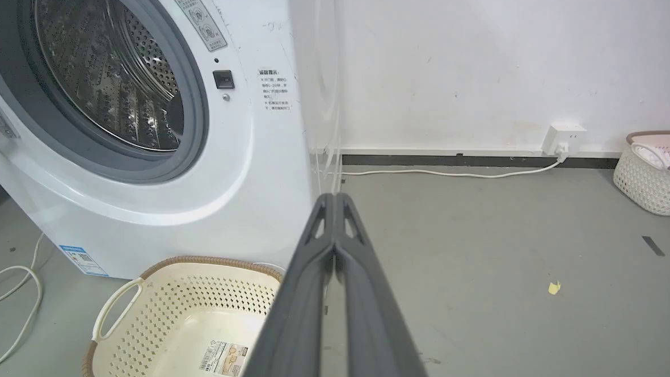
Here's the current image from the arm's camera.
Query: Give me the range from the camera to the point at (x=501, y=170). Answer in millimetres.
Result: 917 millimetres
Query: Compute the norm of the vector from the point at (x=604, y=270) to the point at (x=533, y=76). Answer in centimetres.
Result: 52.1 centimetres
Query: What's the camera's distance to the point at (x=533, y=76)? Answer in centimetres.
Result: 76.4 centimetres
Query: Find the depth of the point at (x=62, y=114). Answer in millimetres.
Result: 449 millimetres
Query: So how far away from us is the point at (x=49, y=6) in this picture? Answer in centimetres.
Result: 41.8 centimetres
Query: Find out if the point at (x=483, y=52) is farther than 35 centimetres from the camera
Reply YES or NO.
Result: YES
